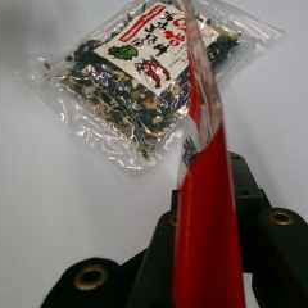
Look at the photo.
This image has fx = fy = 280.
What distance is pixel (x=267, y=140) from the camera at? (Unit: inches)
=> about 11.7 inches
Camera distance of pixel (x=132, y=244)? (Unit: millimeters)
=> about 270 millimeters
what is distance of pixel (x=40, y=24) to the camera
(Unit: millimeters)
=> about 394 millimeters
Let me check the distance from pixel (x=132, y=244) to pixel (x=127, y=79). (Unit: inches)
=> about 6.9 inches
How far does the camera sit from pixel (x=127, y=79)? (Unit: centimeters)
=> about 31.5 centimeters
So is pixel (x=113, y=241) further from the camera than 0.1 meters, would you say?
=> yes
